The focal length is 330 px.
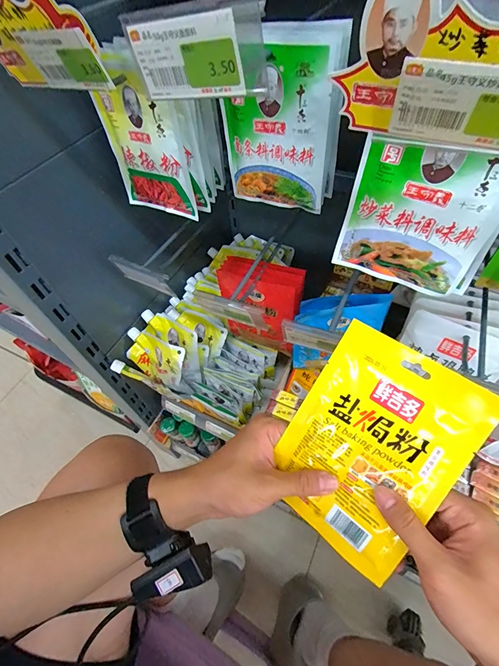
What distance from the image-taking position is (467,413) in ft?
0.821

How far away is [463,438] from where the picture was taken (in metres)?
0.249

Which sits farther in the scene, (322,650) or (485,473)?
(322,650)

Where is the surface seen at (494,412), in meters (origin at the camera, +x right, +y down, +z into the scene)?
(0.180, 0.058, 0.242)

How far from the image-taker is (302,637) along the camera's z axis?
2.208 ft

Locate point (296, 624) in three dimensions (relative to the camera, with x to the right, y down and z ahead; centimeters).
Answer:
(10.2, 62.3, 70.1)

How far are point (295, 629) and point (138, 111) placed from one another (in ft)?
3.119

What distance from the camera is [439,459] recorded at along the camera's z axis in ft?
0.826

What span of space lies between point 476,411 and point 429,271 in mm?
121

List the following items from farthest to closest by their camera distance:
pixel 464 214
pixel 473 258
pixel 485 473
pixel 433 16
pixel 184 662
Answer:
1. pixel 485 473
2. pixel 184 662
3. pixel 473 258
4. pixel 464 214
5. pixel 433 16

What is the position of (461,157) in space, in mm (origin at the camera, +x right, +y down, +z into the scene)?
(148, -122, 228)

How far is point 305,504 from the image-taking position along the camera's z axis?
293mm

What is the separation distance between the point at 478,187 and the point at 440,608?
11.29 inches

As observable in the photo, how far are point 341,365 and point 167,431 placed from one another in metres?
0.656

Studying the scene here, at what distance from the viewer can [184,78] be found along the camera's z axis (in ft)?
0.710

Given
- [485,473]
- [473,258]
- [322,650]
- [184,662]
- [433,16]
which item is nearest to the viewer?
[433,16]

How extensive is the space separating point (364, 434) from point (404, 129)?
22.2 centimetres

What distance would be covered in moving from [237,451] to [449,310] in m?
0.320

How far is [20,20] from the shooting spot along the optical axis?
0.234 metres

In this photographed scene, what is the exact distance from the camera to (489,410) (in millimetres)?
243

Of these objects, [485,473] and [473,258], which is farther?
[485,473]

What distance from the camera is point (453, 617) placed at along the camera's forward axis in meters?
0.210

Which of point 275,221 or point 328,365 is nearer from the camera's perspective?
point 328,365
